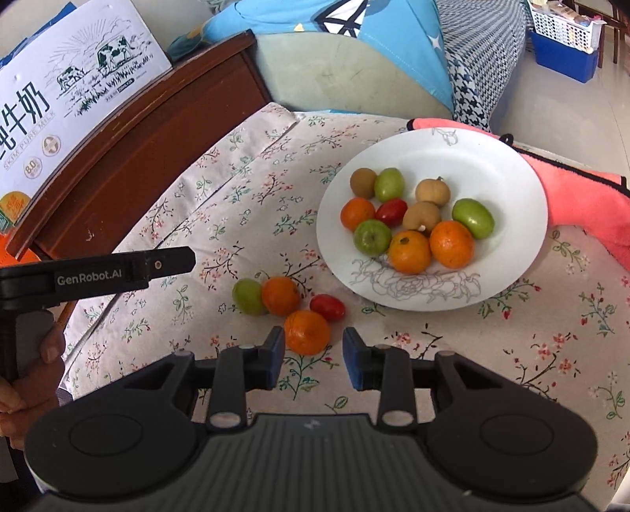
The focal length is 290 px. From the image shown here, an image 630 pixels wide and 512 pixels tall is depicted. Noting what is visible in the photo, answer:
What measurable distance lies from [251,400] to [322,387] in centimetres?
5.7

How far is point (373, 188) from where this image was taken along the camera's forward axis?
0.261 metres

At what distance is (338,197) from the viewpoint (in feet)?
0.923

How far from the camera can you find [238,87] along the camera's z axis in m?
0.424

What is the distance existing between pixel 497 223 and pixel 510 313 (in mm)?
73

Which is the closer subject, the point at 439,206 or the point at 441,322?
the point at 441,322

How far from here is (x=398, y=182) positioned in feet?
0.790

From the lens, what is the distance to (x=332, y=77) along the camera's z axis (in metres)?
0.382

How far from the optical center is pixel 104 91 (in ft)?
0.977

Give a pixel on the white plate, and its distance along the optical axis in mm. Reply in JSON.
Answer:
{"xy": [524, 221], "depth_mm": 182}

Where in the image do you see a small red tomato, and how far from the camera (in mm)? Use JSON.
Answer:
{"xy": [328, 307], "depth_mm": 209}

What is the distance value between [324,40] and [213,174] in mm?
258

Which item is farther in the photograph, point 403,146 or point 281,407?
point 403,146

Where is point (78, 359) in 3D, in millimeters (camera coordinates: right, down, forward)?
(-331, 136, 306)

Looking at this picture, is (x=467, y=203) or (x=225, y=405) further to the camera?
(x=467, y=203)

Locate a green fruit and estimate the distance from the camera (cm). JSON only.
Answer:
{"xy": [249, 296], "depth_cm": 23.3}

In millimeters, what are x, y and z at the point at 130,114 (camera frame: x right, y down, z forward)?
(-240, -201, 300)

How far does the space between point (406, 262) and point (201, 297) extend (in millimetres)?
200

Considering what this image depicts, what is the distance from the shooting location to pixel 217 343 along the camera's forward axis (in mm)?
245

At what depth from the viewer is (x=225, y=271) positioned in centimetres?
29.0
